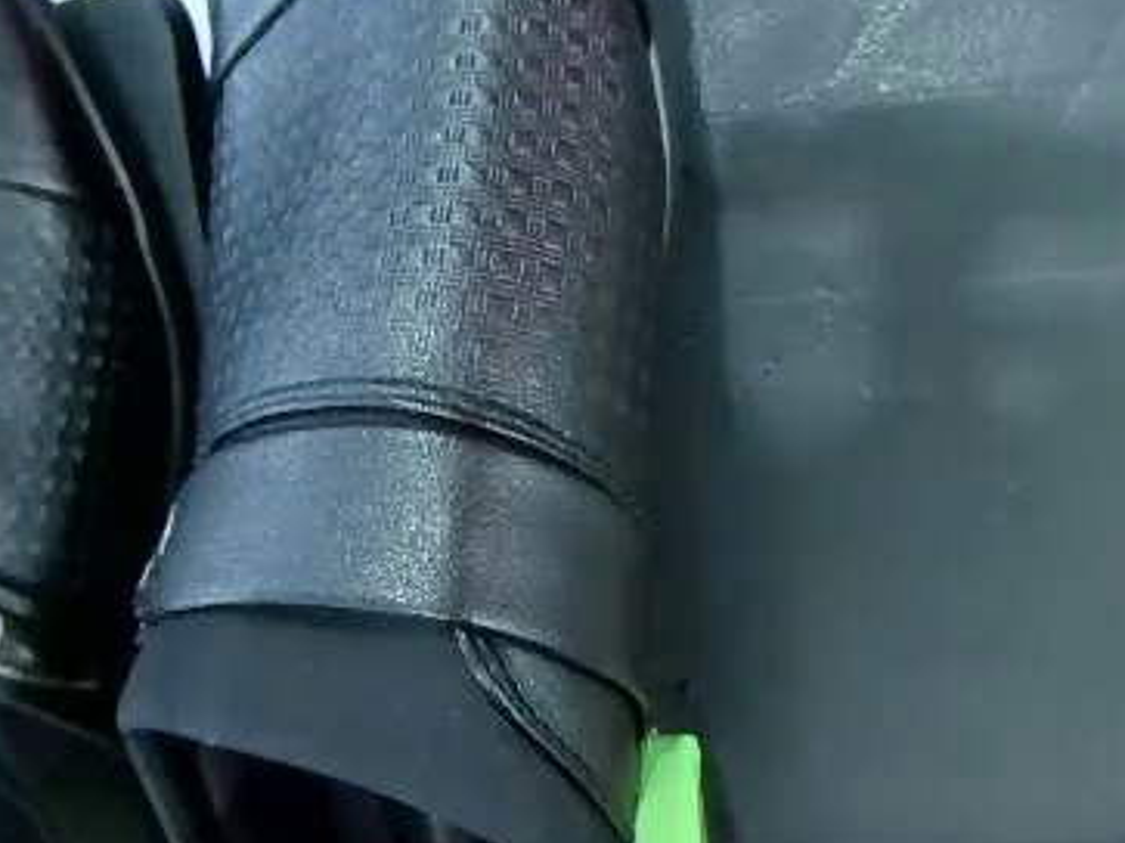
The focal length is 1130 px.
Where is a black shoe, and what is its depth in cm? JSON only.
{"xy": [432, 264], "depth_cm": 12.7}
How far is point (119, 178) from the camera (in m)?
0.212
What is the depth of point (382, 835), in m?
0.139
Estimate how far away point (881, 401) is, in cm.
21.7
